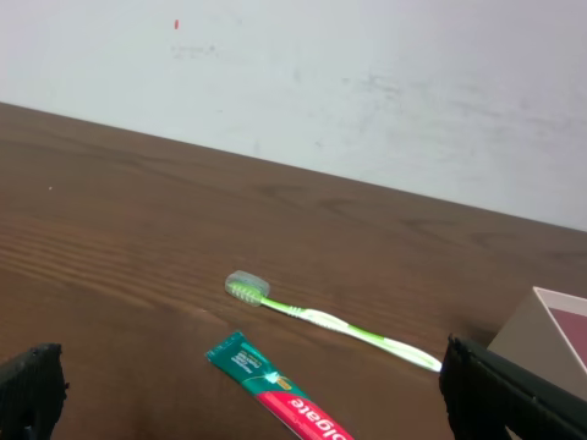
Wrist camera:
To drag a selection box from the center of the green toothbrush located at column 246, row 286 to the center of the toothpaste located at column 235, row 356 in top-origin pixel coordinates, would the y displacement be positive or negative?
Positive.

If the image is read out row by row starting from the top, is the green toothbrush located at column 246, row 286 reached before the toothpaste located at column 235, row 356?
Yes.

